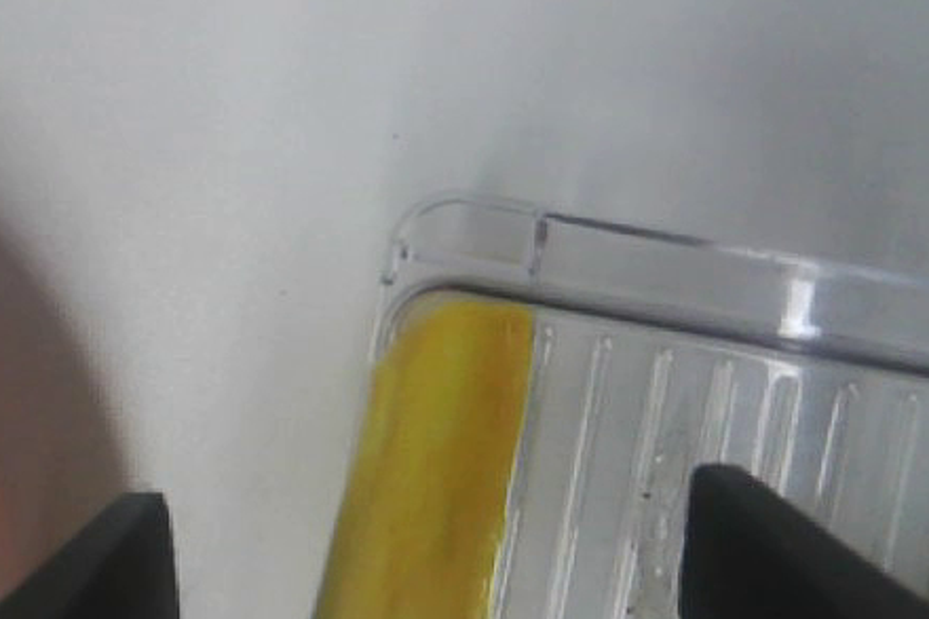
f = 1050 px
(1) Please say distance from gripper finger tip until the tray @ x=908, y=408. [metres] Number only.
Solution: 0.117
